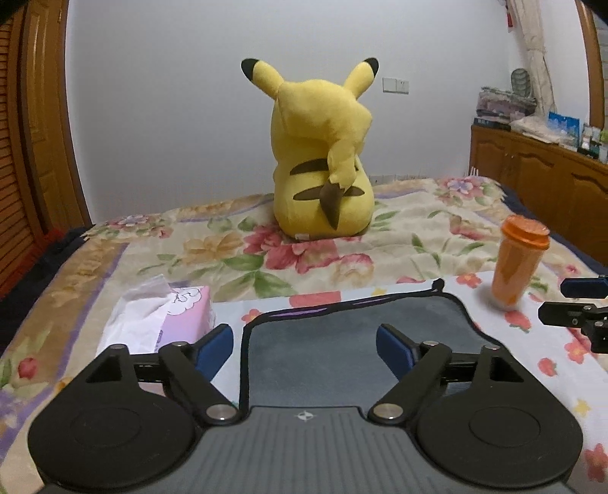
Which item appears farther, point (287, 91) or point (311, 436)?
point (287, 91)

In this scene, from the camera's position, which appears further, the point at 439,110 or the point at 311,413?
the point at 439,110

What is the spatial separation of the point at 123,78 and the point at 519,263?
5.990 feet

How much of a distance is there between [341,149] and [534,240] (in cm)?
37.5

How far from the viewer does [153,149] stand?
132.0 centimetres

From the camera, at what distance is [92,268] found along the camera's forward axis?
0.490 meters

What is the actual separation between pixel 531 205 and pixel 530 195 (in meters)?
0.056

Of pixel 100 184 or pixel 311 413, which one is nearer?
pixel 311 413

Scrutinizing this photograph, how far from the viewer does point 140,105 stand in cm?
117.3

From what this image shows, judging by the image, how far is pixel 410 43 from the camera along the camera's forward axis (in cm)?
120.3

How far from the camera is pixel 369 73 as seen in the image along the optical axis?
0.588 meters

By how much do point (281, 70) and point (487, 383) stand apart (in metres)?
1.586

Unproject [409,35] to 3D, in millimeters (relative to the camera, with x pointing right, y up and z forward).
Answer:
(598, 1338, 1171)

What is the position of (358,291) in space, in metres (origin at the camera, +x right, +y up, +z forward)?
(0.076, -0.043, 0.416)

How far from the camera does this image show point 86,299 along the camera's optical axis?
1.334ft

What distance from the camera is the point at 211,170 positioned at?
1.449 m

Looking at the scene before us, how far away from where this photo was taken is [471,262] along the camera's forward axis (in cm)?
49.8

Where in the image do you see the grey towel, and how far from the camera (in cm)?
[323, 342], 32.2 cm
